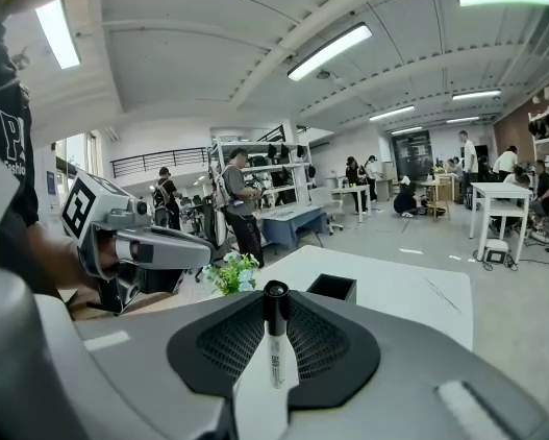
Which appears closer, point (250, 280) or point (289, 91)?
point (250, 280)

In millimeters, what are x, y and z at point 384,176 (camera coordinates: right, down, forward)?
(3666, -1425, 4448)

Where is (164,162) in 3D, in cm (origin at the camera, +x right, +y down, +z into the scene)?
(-559.1, -287.8, 674.0)

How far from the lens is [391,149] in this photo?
4.932 metres

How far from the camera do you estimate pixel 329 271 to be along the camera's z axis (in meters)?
0.553

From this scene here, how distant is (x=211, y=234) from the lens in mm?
2234

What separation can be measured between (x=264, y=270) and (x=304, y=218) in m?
1.437

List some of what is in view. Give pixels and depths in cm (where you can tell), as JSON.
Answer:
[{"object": "slim pen", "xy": [276, 340]}, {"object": "holder", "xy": [331, 289], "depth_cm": 33.4}]

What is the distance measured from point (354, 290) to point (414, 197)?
3682mm

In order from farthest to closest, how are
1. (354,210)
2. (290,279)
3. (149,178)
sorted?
(149,178)
(354,210)
(290,279)

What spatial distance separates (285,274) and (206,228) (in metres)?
1.974

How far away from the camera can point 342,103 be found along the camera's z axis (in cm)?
322.3

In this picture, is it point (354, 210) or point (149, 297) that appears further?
point (354, 210)

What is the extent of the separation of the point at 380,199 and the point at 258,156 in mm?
4414

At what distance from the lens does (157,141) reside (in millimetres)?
6215

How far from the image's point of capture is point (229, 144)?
218.2cm

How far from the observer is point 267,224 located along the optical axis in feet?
7.531

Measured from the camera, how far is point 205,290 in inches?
71.77
